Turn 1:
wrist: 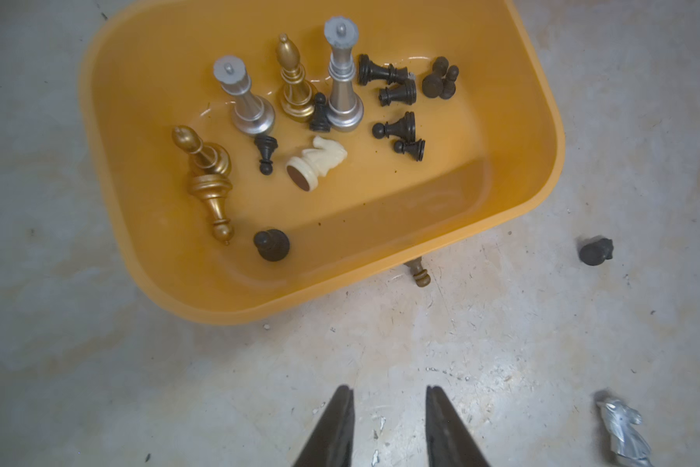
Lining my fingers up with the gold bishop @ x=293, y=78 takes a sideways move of 5.6cm to the left.
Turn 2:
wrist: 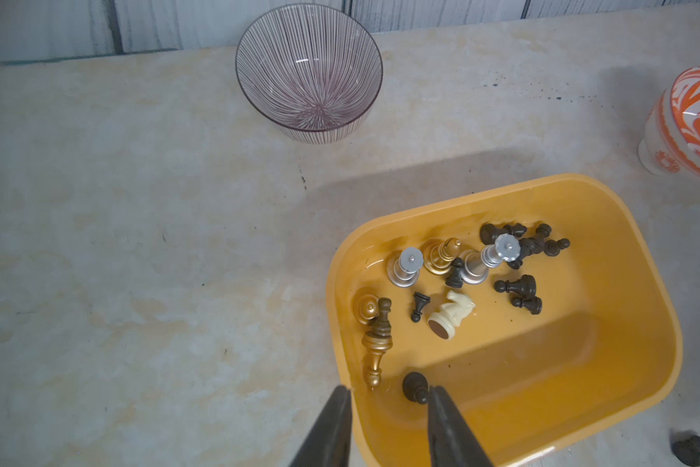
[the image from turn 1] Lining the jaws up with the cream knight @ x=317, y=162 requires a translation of 4.4cm to the left and 5.3cm up.
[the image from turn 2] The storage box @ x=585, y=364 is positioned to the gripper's right.
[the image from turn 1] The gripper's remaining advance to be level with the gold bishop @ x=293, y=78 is 13.4cm.
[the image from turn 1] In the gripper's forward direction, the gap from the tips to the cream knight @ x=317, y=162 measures 12.4cm.
